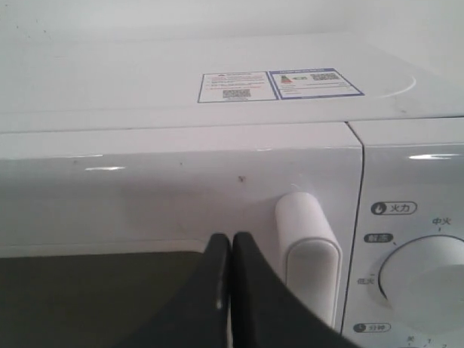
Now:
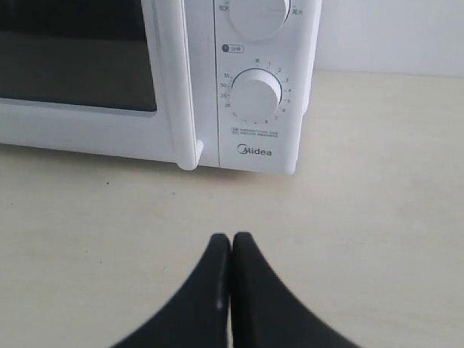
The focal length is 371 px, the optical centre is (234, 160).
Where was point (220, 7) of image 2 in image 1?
[360, 280]
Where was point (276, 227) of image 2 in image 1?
out of view
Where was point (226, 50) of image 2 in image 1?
[361, 330]
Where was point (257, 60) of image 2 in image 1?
[410, 338]
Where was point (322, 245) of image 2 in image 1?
out of view
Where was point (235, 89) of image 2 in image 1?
out of view
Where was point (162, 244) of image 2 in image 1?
out of view
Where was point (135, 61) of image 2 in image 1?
out of view
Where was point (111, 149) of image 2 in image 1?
out of view
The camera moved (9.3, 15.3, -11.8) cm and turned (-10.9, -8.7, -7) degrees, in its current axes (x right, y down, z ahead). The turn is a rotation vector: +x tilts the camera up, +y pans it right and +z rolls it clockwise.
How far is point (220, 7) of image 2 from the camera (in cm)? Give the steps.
In image 1: (360, 280)
Lens distortion: small
With the camera's turn undone = (360, 280) rotated by (10.9, 8.7, 7) degrees = (407, 229)
Parallax in y = 229 - 7 = 222 px
Pixels from centre = 229 - 160 = 69 px
Depth = (focal length * move down - pixels from centre * move ahead) / parallax = (371 * 15.3 - 69 * (-11.8)) / 222 = (5676.3 - (-814.2)) / 222 = 6490.5 / 222 = 29.2 cm
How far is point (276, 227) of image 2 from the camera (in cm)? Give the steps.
In image 1: out of view, so can't triangulate
Depth ~ 35.5 cm
